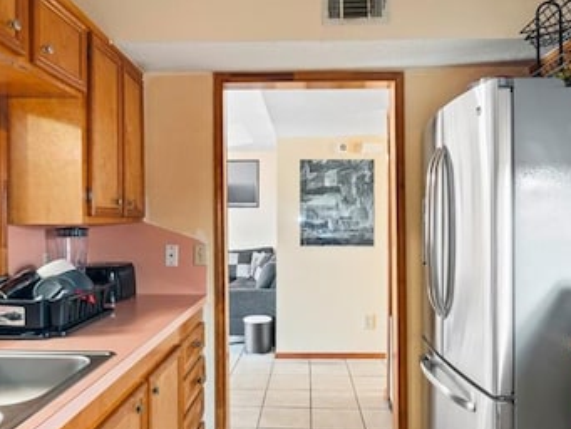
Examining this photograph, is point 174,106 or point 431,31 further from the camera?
point 174,106

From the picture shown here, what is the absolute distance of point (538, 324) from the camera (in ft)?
5.24

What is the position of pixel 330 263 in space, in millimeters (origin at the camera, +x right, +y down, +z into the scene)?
(442, 483, 4580)

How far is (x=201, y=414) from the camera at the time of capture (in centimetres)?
247

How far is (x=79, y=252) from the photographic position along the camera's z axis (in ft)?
7.98

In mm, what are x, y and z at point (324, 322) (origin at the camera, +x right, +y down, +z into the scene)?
(376, 1048, 4557)

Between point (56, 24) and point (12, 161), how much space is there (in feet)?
1.87

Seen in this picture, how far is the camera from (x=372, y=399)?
3.46 m

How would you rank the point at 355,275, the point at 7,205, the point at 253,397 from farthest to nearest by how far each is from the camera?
the point at 355,275 → the point at 253,397 → the point at 7,205

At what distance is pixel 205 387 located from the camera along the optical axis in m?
2.57

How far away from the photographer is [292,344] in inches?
179

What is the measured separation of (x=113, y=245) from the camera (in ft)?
8.61

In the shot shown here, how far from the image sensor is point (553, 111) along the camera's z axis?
63.3 inches

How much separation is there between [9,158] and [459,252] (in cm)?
181

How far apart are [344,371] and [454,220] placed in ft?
8.67

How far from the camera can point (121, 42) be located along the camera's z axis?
2.25 metres

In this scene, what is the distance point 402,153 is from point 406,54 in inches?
19.7

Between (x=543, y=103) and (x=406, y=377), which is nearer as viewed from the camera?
(x=543, y=103)

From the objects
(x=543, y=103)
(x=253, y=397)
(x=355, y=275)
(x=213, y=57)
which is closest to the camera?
(x=543, y=103)

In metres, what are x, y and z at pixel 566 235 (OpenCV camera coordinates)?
(0.97, 0.07, 1.61)

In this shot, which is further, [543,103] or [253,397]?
[253,397]

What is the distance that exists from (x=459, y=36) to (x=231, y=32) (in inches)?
41.2

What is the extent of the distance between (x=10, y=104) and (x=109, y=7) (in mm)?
682
